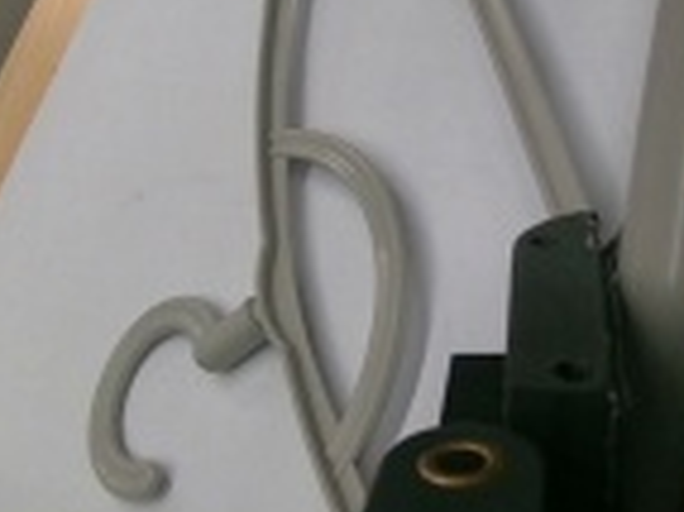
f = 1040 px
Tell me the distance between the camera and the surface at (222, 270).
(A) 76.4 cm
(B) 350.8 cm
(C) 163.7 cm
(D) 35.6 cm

D

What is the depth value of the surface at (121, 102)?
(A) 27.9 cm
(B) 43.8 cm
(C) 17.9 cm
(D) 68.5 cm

B

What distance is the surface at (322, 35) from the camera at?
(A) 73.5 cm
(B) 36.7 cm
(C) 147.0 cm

B

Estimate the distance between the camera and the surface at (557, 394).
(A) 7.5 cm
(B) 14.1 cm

A

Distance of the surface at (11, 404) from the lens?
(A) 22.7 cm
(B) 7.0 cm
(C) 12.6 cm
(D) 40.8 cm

D

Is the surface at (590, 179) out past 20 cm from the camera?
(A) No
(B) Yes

B

